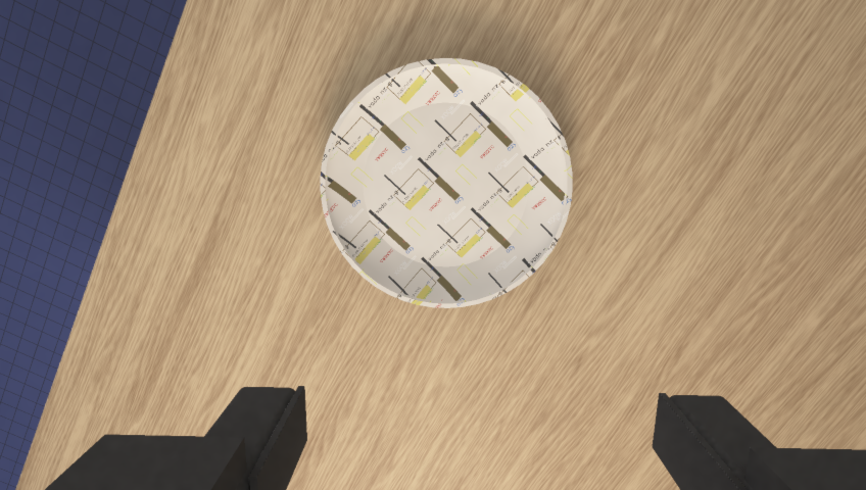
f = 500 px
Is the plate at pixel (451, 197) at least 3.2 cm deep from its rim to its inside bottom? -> no
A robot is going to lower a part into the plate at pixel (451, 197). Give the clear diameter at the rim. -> approx. 19.7 cm
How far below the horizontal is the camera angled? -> approx. 73°
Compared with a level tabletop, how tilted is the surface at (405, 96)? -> approx. 22°
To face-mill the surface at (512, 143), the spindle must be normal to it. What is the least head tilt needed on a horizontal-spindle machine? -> approx. 88°
